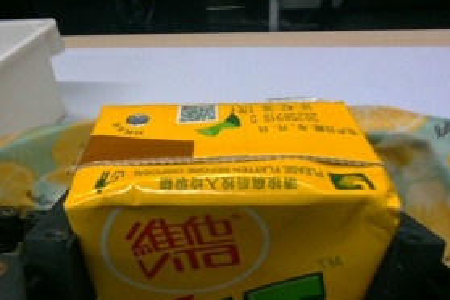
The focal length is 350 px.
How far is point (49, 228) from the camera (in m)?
0.071
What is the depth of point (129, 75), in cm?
37.6
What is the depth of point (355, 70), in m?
0.321
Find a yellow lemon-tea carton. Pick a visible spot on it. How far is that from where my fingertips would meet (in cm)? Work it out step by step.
Where the fingertips would meet: pixel (214, 197), depth ≈ 11.2 cm
Yellow lemon-tea carton: pixel (233, 205), depth ≈ 6.5 cm
Ahead = object depth − fingertip depth = 6.5 − 11.2 = -4.7 cm
Right of the fingertips ≈ 0.0 cm
Down from the fingertips ≈ -0.1 cm
Distance = √(ahead² + right² + down²) = √((-4.7)² + 0.0² + (-0.1)²) = 4.7 cm
